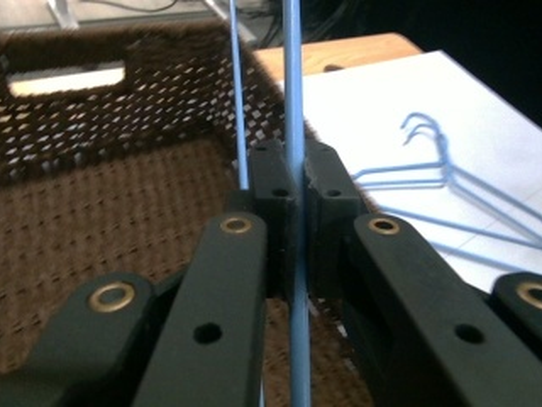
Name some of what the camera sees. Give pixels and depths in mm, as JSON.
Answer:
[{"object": "basket floor", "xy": [75, 246], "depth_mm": 275}]

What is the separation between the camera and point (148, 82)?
312mm

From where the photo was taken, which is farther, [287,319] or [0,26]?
[0,26]

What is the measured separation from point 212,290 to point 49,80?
37.2cm

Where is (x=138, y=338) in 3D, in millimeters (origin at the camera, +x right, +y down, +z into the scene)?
(-21, 21, 57)

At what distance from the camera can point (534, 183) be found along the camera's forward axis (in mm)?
506

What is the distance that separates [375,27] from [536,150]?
122.8 centimetres

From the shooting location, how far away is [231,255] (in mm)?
70

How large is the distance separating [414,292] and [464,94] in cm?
65.8

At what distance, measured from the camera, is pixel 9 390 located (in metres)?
0.04

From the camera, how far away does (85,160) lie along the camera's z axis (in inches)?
12.72

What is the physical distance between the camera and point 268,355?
26.6 cm

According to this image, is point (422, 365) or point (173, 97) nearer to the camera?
point (422, 365)

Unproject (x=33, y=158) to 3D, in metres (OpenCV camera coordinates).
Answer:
(-0.199, -0.038, 0.302)

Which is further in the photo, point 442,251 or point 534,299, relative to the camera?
point 442,251

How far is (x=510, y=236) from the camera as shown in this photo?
426mm

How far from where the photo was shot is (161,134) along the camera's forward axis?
363 millimetres

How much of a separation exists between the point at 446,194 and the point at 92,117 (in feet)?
1.28
